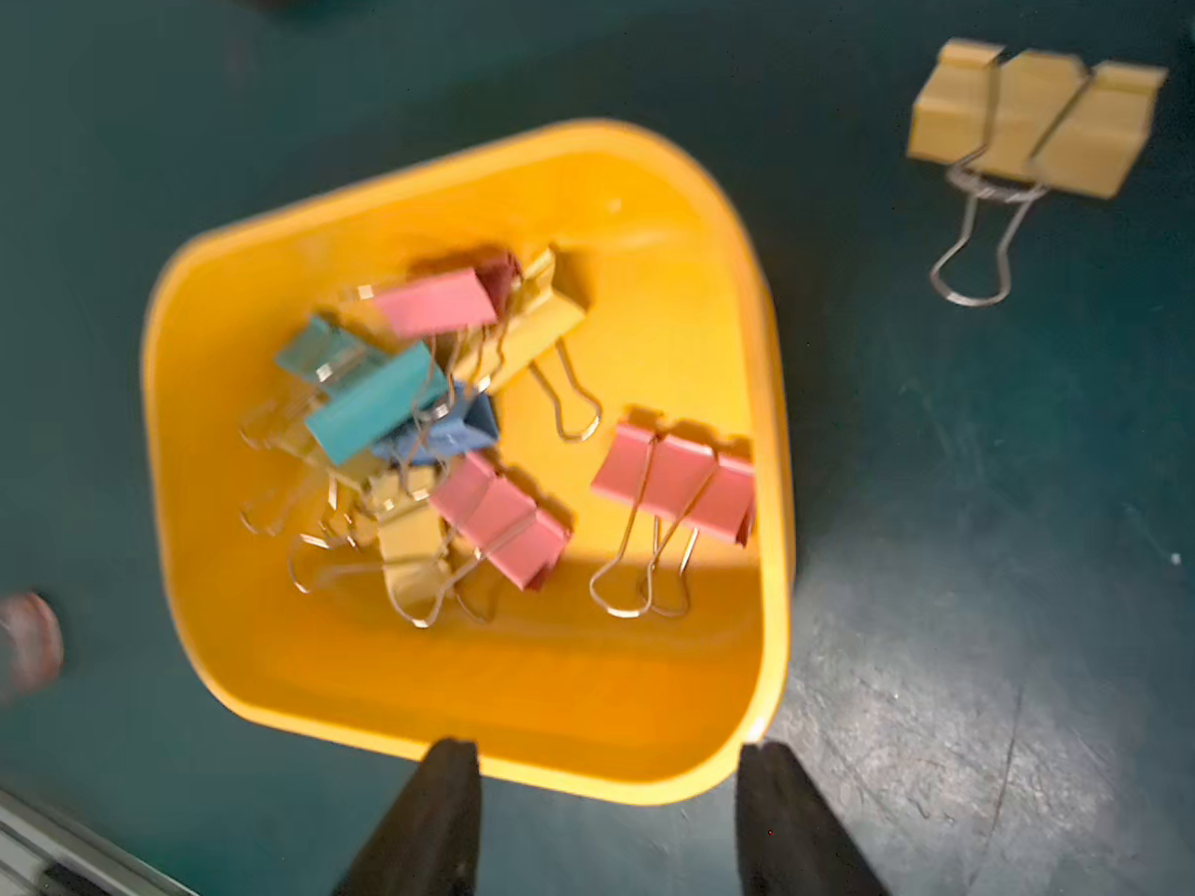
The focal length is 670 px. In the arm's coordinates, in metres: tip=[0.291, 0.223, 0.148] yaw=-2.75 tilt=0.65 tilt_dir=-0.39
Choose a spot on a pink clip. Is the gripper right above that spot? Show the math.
Pink clip: pixel (722, 511)
Spot straight below the gripper: (794, 564)
Error right in the image ≈ -0.020 m
Error up in the image ≈ 0.016 m
Image right, in the arm's axes = (cos(yaw), sin(yaw)) = (cos(-2.75), sin(-2.75)) = (-0.924, -0.382)
Image up, in the arm's axes = (-sin(yaw), cos(yaw)) = (0.382, -0.924)
Move = error right * image right + error up * image up = -0.020 * (-0.924, -0.382) + 0.016 * (0.382, -0.924) = (0.025, -0.007) m
Target = tip + move = (0.291, 0.223) + (0.025, -0.007) = (0.316, 0.216) m
Length of the move = sqrt(0.025^2 + (-0.007)^2) = 0.026 m
Lined up (within 0.02 m)? 0.026 >= 0.02, so no
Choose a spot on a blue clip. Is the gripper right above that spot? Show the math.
Blue clip: pixel (463, 432)
Spot straight below the gripper: (794, 564)
Error right in the image ≈ -0.122 m
Error up in the image ≈ 0.036 m
Image right, in the arm's axes = (cos(yaw), sin(yaw)) = (cos(-2.75), sin(-2.75)) = (-0.924, -0.382)
Image up, in the arm's axes = (-sin(yaw), cos(yaw)) = (0.382, -0.924)
Move = error right * image right + error up * image up = -0.122 * (-0.924, -0.382) + 0.036 * (0.382, -0.924) = (0.126, 0.013) m
Target = tip + move = (0.291, 0.223) + (0.126, 0.013) = (0.417, 0.236) m
Length of the move = sqrt(0.126^2 + 0.013^2) = 0.127 m
Lined up (within 0.02 m)? 0.127 >= 0.02, so no
